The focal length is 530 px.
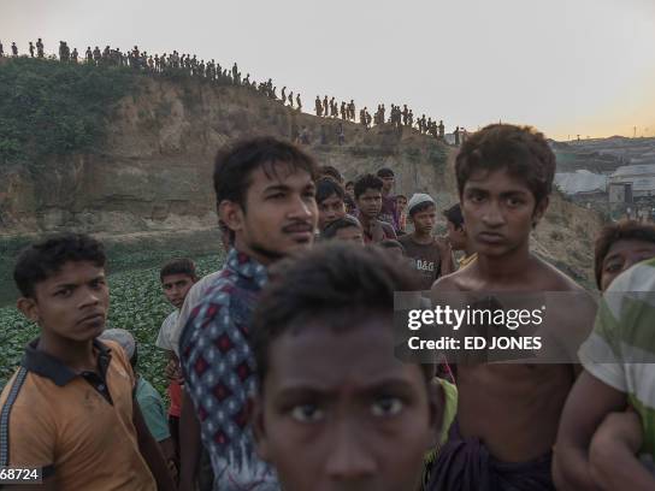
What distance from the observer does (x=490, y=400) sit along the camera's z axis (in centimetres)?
209

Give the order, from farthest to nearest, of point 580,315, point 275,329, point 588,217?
point 588,217
point 580,315
point 275,329

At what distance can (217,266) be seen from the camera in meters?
18.2

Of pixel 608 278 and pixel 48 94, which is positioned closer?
pixel 608 278

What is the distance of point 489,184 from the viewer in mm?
2154

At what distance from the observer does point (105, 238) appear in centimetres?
2475

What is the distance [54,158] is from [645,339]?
96.9 ft

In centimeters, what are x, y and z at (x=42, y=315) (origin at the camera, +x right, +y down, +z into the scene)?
(-124, 31, 232)

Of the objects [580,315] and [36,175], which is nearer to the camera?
[580,315]

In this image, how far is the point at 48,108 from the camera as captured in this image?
1091 inches

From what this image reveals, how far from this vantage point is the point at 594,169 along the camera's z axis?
178ft

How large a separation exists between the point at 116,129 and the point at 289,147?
3032 centimetres

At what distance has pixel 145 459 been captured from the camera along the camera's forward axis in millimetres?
2395

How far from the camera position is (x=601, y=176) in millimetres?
45095

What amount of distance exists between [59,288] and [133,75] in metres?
33.1

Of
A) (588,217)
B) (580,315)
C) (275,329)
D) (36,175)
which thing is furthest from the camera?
(588,217)

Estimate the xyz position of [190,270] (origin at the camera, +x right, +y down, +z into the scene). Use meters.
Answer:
(-1.09, 0.20, 4.24)

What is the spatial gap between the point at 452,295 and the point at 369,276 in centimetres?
129

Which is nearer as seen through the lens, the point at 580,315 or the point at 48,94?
the point at 580,315

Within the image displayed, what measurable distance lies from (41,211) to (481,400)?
27.9 meters

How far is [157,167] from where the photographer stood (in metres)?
29.7

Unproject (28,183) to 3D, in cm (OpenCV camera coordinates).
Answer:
(-1424, -295, 2537)

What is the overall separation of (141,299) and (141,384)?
10260mm
